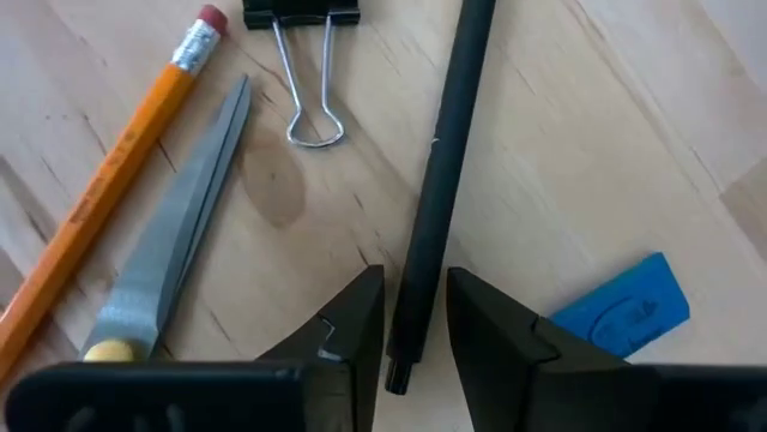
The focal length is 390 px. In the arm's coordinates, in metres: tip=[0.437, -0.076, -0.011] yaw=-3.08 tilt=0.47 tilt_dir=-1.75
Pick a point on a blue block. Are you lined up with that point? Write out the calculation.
Blue block: at (635, 307)
Spot straight below the gripper: (422, 287)
Error right in the image ≈ 0.065 m
Error up in the image ≈ -0.007 m
Image right, in the arm's axes = (cos(yaw), sin(yaw)) = (cos(-3.08), sin(-3.08)) = (-0.998, -0.062)
Image up, in the arm's axes = (-sin(yaw), cos(yaw)) = (0.062, -0.998)
Move = error right · image right + error up · image up = 0.065 · (-0.998, -0.062) + (-0.007) · (0.062, -0.998) = (-0.065, 0.003) m
New position = tip + move = (0.437, -0.076) + (-0.065, 0.003) = (0.372, -0.073) m
Length of the move = √((-0.065)² + 0.003²) = 0.065 m
Lined up (within 0.02 m)? 0.065 ≥ 0.02, so no
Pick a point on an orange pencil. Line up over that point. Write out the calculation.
Orange pencil: at (36, 295)
Spot straight below the gripper: (422, 287)
Error right in the image ≈ -0.095 m
Error up in the image ≈ 0.000 m
Image right, in the arm's axes = (cos(yaw), sin(yaw)) = (cos(-3.08), sin(-3.08)) = (-0.998, -0.062)
Image up, in the arm's axes = (-sin(yaw), cos(yaw)) = (0.062, -0.998)
Move = error right · image right + error up · image up = -0.095 · (-0.998, -0.062) + 0.000 · (0.062, -0.998) = (0.095, 0.006) m
New position = tip + move = (0.437, -0.076) + (0.095, 0.006) = (0.532, -0.070) m
Length of the move = √(0.095² + 0.006²) = 0.095 m
Lined up to begin with (within 0.02 m)? 0.095 ≥ 0.02, so no
